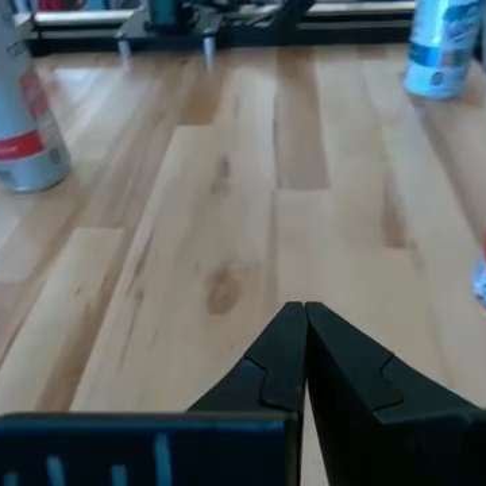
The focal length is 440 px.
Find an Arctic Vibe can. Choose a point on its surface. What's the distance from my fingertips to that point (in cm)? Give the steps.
Where the fingertips would meet: at (306, 323), depth ≈ 11.0 cm
Arctic Vibe can: at (432, 41), depth ≈ 39.0 cm
Forward = object depth - fingertip depth = 39.0 - 11.0 = 28.0 cm
Right of the fingertips ≈ 13.9 cm
Down from the fingertips ≈ -20.4 cm
Distance = √(forward² + right² + down²) = √(28.0² + 13.9² + (-20.4)²) = 37.3 cm
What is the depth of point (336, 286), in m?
0.252
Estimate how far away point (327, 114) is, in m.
0.408
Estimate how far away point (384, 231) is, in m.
0.285
